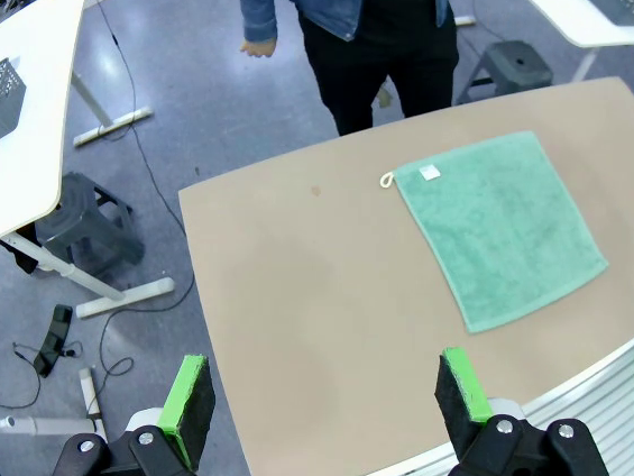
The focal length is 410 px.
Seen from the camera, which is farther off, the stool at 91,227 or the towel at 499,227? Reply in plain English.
Between the stool at 91,227 and the towel at 499,227, the more distant from the lens is the stool.

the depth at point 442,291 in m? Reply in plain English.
In camera coordinates, point 442,291 has a depth of 0.68 metres.

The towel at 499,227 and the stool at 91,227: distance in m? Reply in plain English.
The distance of the towel at 499,227 from the stool at 91,227 is about 1.40 metres.

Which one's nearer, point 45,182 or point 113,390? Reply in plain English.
Measured from the camera, the closer of point 45,182 and point 113,390 is point 45,182.

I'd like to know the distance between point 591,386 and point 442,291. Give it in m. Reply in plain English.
In the real scene, point 591,386 and point 442,291 are separated by 0.45 metres, point to point.

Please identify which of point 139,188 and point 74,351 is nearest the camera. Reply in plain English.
Between point 139,188 and point 74,351, the one more in the foreground is point 74,351.

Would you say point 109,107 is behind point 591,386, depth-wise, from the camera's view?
yes

